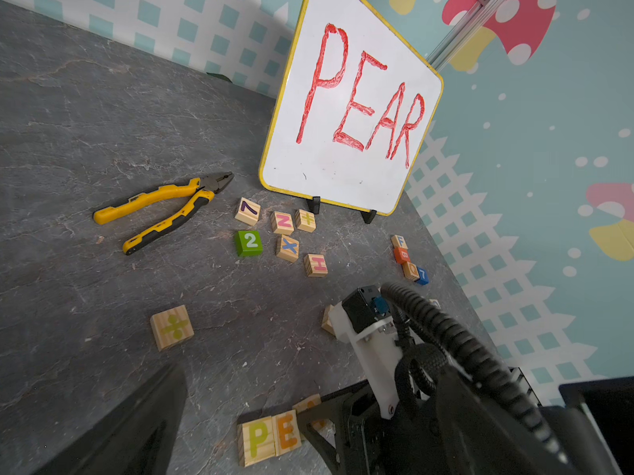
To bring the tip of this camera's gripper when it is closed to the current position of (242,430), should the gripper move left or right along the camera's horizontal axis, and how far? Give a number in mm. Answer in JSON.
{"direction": "left", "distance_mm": 66}

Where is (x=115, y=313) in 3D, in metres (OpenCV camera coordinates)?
(-0.182, 0.064, 0.236)

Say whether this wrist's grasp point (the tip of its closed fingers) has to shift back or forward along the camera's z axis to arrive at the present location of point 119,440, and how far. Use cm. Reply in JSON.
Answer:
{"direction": "back", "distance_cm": 2.9}

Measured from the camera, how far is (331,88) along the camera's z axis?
0.395m

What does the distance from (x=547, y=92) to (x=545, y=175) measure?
0.560 feet

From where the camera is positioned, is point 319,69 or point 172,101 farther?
point 172,101

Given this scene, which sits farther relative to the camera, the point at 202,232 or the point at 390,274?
the point at 390,274

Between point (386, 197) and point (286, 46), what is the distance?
14.72 inches

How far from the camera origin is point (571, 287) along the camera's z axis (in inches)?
22.62

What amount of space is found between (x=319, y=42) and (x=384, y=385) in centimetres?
39.1

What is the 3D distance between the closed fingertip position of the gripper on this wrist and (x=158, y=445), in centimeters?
5.1

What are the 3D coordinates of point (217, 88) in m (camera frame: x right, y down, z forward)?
(-0.189, -0.265, 0.491)

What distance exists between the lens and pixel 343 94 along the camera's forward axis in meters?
0.412

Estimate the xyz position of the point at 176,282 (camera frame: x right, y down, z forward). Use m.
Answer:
(-0.150, 0.045, 0.280)

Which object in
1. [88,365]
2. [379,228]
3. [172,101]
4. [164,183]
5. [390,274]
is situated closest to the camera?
[88,365]

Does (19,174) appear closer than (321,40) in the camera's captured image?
Yes

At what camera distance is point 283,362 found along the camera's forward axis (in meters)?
0.309

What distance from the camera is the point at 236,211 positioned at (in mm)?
369

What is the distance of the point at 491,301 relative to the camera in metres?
0.681

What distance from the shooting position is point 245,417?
0.850ft

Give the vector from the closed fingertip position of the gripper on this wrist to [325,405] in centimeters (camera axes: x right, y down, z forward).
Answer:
(1.0, 9.1, 14.1)

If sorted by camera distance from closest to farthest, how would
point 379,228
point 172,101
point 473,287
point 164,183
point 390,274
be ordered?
1. point 164,183
2. point 172,101
3. point 390,274
4. point 379,228
5. point 473,287

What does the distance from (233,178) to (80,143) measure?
0.596 ft

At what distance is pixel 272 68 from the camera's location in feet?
1.931

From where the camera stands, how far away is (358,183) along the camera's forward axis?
1.661ft

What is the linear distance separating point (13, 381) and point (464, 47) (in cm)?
98.5

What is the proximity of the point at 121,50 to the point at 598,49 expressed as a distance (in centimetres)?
87.7
